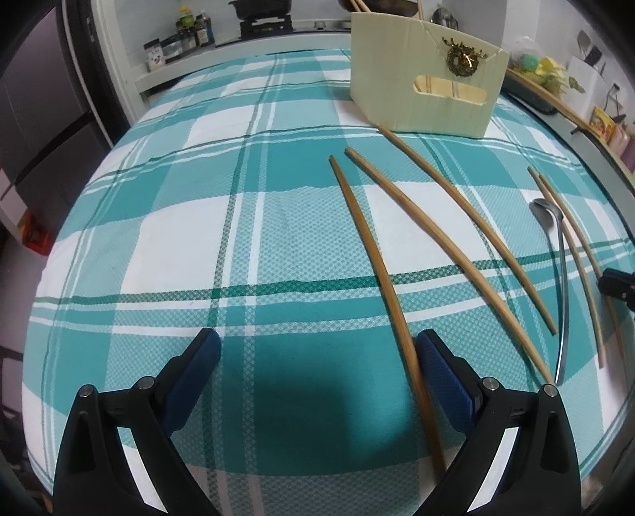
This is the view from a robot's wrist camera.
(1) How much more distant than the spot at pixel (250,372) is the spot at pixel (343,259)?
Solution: Roughly 3.1cm.
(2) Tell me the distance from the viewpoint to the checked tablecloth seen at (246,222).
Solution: That's 15.5cm.
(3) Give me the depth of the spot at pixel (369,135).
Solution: The camera is 20.8cm from the spot at pixel (369,135).
